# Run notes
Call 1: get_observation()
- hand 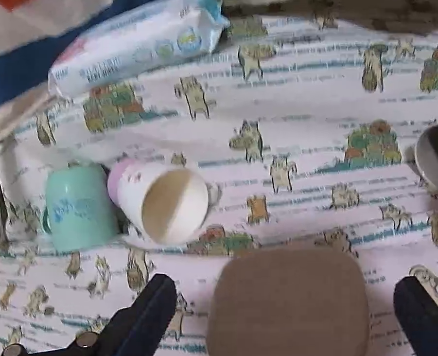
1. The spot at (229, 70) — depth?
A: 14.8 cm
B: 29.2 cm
B
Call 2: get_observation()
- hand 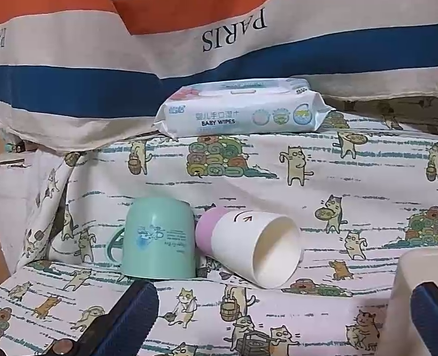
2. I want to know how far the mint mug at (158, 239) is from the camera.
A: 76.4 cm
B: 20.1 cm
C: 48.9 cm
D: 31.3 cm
D
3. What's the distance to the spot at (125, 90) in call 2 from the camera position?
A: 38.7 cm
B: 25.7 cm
A
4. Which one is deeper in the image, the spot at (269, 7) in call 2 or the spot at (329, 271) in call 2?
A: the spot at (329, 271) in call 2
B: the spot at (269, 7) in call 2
B
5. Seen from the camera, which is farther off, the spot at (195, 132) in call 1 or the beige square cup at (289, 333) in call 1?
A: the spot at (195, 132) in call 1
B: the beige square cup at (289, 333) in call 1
A
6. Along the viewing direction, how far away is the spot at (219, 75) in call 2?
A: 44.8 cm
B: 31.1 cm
A
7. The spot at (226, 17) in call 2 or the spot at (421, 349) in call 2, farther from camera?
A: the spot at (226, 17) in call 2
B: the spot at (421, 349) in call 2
A
